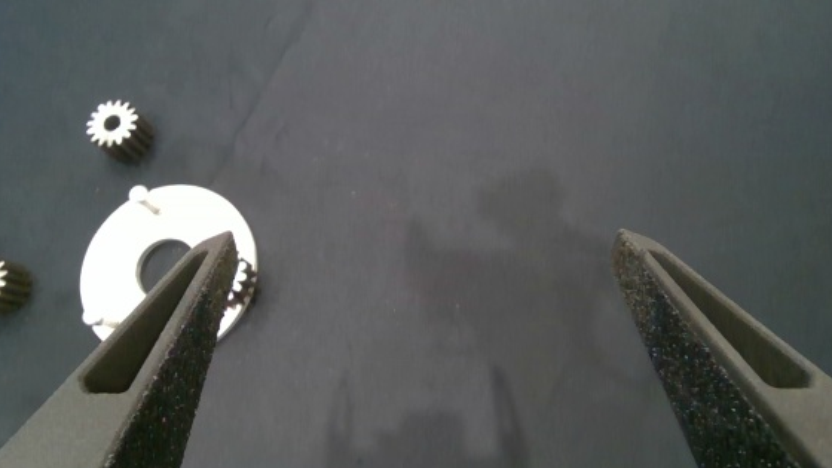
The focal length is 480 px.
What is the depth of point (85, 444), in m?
0.069
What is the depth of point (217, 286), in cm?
11.3
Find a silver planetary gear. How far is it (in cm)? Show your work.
Position in the image: (248, 275)
Edges: (238, 305), (249, 263)
Size in the image = √((249 − 238)² + (305 − 263)²) = 43 px
Actual size ≈ 3.2 cm
Distance = focal length × actual size ÷ size in the image = 480 × 3.2 ÷ 43 = 35.7 cm
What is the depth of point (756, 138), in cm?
36.7
